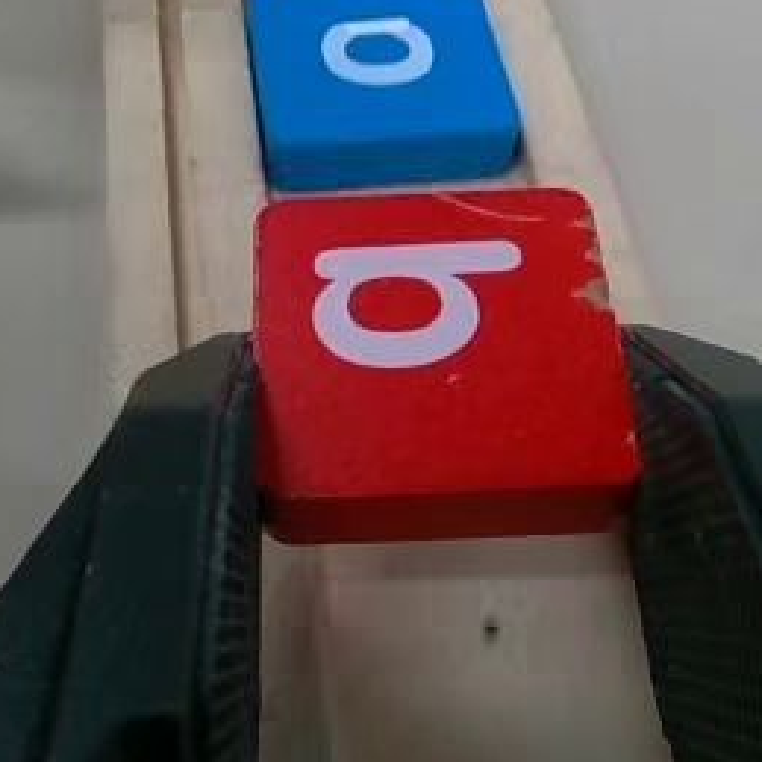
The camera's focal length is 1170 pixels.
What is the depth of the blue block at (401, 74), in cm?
14.7
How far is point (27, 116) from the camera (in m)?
0.151
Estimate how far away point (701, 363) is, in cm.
8.9
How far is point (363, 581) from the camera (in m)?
0.109
